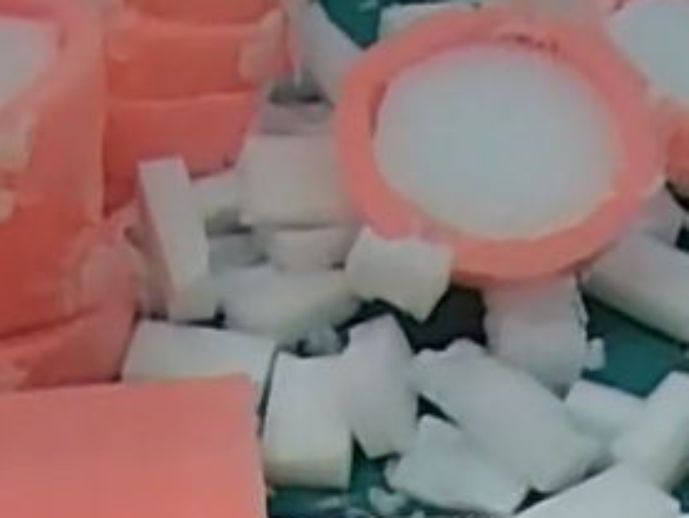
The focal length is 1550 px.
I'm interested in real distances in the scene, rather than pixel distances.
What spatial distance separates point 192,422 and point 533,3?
20.9cm

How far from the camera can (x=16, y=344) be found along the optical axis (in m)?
0.443

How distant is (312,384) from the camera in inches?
18.90

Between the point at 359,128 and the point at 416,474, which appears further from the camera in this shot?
the point at 359,128

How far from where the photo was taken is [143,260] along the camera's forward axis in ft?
1.640

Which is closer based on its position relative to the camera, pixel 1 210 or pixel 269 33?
pixel 1 210

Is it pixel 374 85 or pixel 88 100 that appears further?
pixel 374 85

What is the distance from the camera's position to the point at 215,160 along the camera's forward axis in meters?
0.552

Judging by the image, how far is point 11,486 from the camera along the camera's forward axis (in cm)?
42.1

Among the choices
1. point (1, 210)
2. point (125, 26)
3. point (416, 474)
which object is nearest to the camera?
point (1, 210)

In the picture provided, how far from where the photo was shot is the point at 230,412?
1.450 ft

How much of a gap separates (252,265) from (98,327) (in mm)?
79

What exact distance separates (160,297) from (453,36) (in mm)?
133

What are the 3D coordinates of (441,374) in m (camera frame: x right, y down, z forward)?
(0.030, 0.035, 0.472)

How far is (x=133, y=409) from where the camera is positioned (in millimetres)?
444

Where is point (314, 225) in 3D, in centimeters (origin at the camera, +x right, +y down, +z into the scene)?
(-1.0, -1.1, 52.5)

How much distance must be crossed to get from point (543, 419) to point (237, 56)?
0.159 m

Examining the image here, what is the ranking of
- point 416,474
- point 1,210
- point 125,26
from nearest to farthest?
point 1,210, point 416,474, point 125,26

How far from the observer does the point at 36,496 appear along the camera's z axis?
0.420 meters

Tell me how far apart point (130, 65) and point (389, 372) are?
5.15 inches

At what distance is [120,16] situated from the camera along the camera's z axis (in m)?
0.506

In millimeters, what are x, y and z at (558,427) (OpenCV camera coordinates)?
(64, 50, 460)
